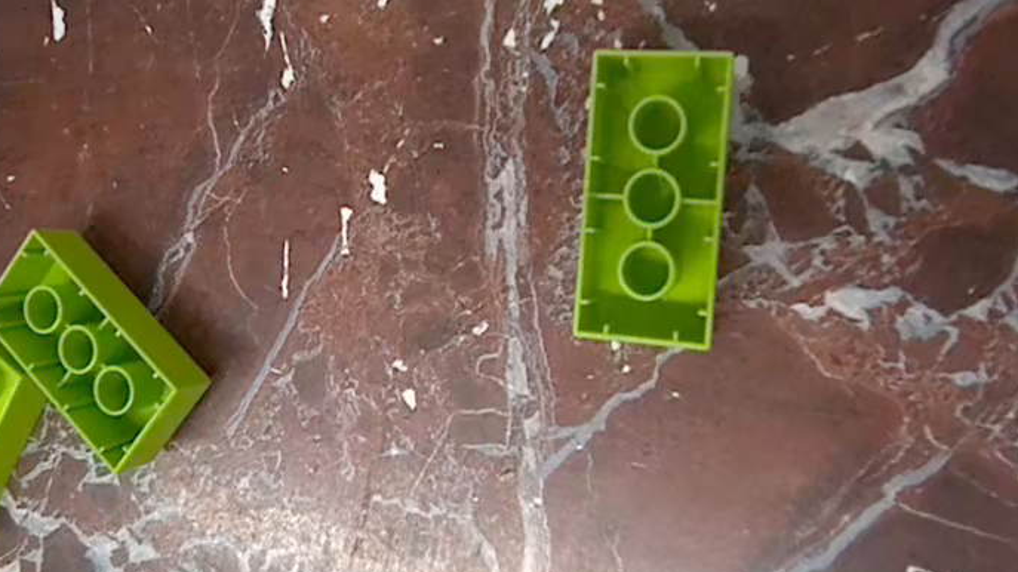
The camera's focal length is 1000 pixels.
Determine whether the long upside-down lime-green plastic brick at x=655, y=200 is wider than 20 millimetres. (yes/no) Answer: Yes.
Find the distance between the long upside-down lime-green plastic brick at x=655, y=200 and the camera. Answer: Approximately 238 millimetres.
